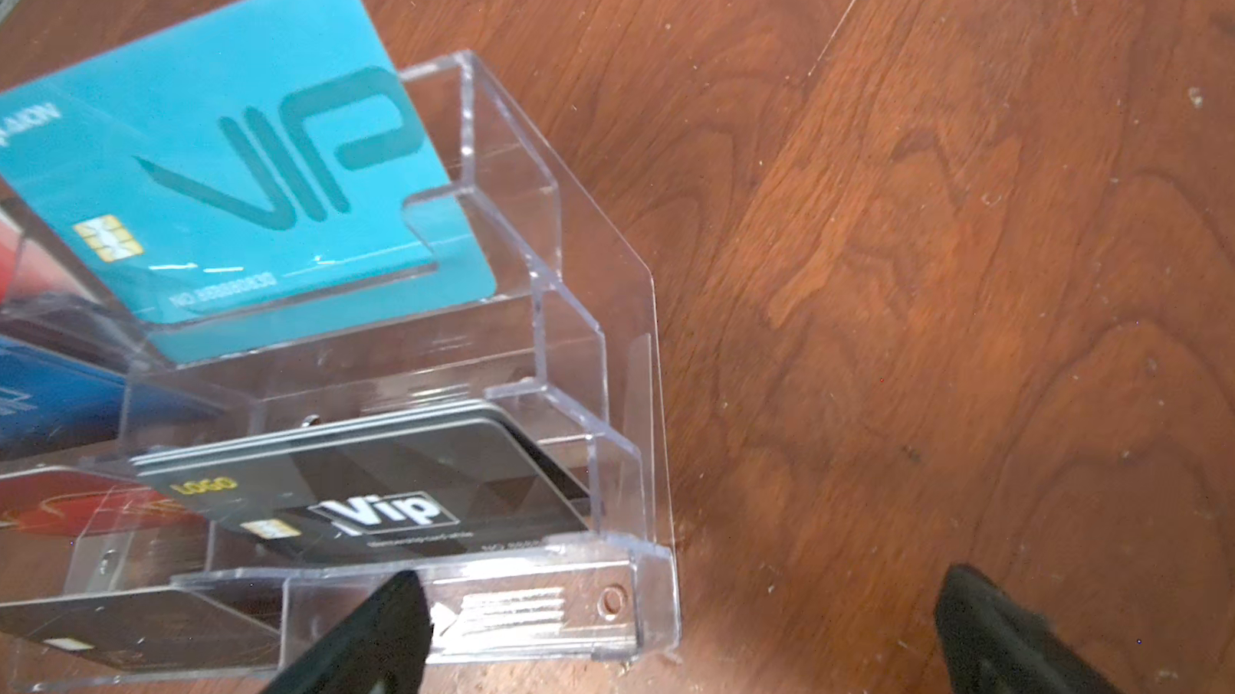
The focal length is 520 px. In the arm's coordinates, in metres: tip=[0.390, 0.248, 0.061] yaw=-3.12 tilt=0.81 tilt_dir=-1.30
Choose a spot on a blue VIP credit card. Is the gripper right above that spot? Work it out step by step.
Blue VIP credit card: at (218, 158)
Spot straight below the gripper: (724, 556)
Gap right in the image: about -0.079 m
Gap up in the image: about 0.074 m
Image right, in the arm's axes = (cos(yaw), sin(yaw)) = (cos(-3.12), sin(-3.12)) = (-1.000, -0.022)
Image up, in the arm's axes = (-sin(yaw), cos(yaw)) = (0.022, -1.000)
Move = gap right * image right + gap up * image up = -0.079 * (-1.000, -0.022) + 0.074 * (0.022, -1.000) = (0.081, -0.072) m
Target = tip + move = (0.390, 0.248) + (0.081, -0.072) = (0.471, 0.176) m
Length of the move = sqrt(0.081^2 + (-0.072)^2) = 0.108 m
Lined up (within 0.02 m)? 0.108 >= 0.02, so no
